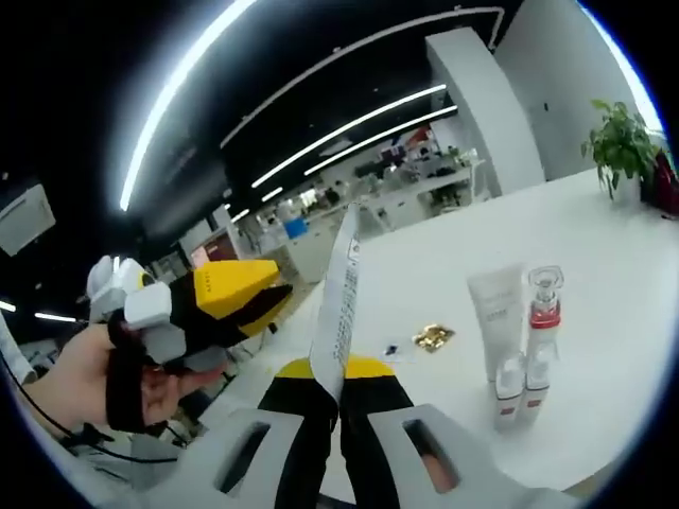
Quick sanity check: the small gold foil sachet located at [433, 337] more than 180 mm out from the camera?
yep
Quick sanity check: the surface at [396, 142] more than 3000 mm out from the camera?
yep
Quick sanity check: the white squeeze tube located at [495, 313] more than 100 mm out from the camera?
yep
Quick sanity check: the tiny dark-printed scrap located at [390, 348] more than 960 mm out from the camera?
nope
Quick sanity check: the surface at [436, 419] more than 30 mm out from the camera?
yep
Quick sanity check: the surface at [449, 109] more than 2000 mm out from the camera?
yep
